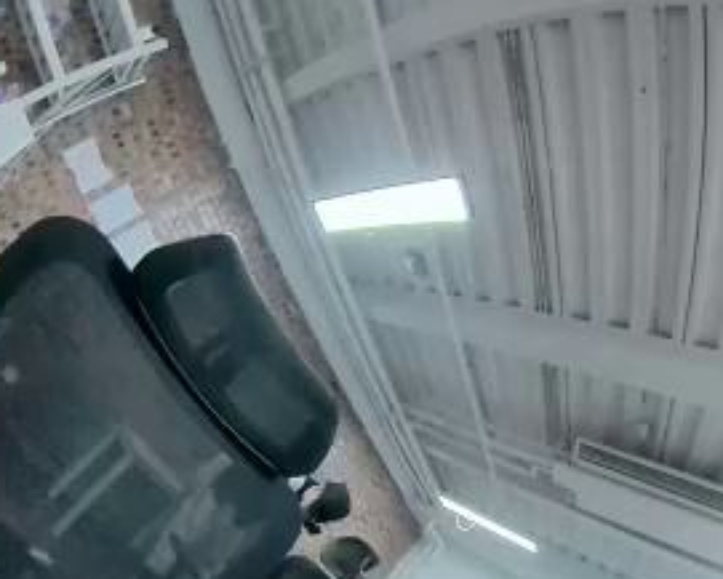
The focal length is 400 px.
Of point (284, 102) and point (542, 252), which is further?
point (284, 102)

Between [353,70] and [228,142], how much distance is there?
3.181ft

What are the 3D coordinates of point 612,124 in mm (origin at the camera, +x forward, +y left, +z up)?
(1431, -941, 726)

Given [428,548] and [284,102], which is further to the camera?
[428,548]

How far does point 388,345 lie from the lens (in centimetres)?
312.4

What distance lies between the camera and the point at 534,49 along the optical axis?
61.10 inches

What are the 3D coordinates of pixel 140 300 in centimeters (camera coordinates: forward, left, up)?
(41.2, 22.3, -0.2)

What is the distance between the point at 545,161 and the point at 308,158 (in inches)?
62.92

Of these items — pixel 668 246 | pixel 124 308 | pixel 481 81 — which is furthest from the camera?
pixel 481 81

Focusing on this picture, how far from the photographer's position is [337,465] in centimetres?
310.5

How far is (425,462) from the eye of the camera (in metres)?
3.17

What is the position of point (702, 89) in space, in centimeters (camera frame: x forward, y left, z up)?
(111.1, -112.2, 81.5)

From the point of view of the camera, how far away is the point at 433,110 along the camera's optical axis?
6.756 feet

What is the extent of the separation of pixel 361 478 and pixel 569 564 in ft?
6.41

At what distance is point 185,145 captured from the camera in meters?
2.56

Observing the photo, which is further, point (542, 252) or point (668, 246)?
point (542, 252)

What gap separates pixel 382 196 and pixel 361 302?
1150 mm

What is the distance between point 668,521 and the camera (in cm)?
148.8

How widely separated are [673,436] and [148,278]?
240.2 cm

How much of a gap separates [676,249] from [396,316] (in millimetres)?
1738

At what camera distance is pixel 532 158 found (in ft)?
5.79

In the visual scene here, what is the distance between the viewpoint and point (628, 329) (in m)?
1.72

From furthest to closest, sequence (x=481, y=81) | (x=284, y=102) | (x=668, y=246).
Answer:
1. (x=284, y=102)
2. (x=481, y=81)
3. (x=668, y=246)
